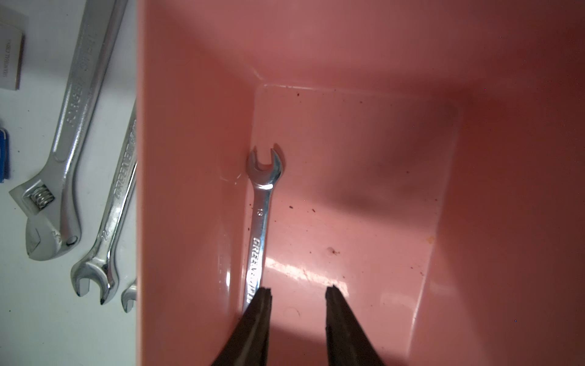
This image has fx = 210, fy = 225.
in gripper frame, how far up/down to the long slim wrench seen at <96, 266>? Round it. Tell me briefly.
Move the gripper 0.06 m down.
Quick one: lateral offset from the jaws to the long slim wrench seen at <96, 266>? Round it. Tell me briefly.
Around 0.18 m to the left.
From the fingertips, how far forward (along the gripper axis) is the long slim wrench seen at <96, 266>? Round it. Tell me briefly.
0.07 m from the fingertips.
